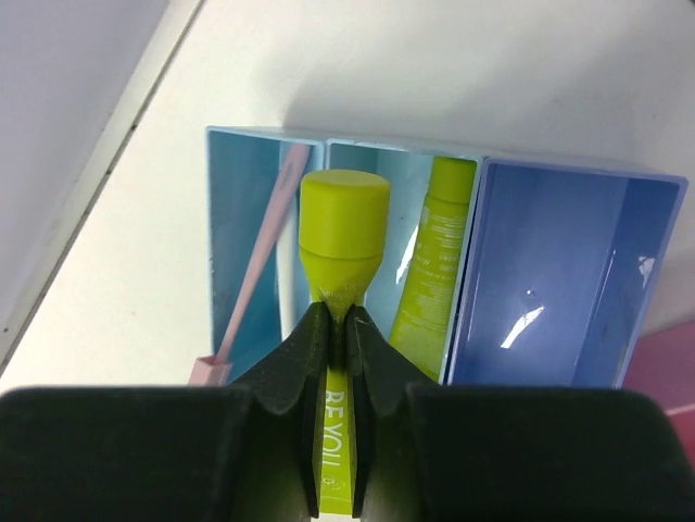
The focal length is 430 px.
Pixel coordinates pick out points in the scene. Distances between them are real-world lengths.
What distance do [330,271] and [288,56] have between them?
201 millimetres

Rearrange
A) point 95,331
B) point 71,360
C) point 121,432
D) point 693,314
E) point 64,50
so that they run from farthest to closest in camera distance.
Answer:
point 71,360 → point 95,331 → point 64,50 → point 693,314 → point 121,432

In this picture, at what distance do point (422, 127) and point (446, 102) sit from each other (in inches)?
0.76

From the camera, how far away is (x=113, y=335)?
428 millimetres

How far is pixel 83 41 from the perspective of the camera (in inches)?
11.77

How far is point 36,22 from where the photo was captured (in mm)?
266

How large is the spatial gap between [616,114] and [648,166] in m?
0.03

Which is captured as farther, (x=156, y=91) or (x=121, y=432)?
(x=156, y=91)

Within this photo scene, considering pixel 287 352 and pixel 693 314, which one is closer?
pixel 287 352

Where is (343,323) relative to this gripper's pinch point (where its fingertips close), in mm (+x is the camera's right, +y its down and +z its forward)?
(2, 1, -17)

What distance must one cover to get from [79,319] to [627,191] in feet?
1.60

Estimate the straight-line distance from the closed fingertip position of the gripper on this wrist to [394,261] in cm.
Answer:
14.0

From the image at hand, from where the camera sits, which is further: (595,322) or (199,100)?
(199,100)

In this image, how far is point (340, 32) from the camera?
0.26 m

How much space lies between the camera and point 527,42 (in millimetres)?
224

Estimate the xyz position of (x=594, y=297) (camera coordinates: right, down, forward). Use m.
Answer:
(0.144, 0.022, 0.245)

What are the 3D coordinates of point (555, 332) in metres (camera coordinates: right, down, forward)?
(0.128, 0.044, 0.259)

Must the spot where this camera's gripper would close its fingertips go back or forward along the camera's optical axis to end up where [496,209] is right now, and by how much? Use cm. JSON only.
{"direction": "forward", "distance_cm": 10.4}

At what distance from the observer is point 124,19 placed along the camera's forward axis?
306 mm

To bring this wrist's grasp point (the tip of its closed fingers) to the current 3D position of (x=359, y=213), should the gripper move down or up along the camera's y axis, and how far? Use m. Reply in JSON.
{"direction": "up", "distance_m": 0.032}

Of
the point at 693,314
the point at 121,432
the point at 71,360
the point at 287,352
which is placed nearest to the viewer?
the point at 121,432

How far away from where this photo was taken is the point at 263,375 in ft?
0.27

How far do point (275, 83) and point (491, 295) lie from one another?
0.20m

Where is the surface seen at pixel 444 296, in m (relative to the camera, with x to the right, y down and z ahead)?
(0.057, 0.021, 0.245)

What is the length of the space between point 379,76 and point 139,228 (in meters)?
0.24

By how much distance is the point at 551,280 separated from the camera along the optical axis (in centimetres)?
25.2

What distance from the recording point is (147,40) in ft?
1.07
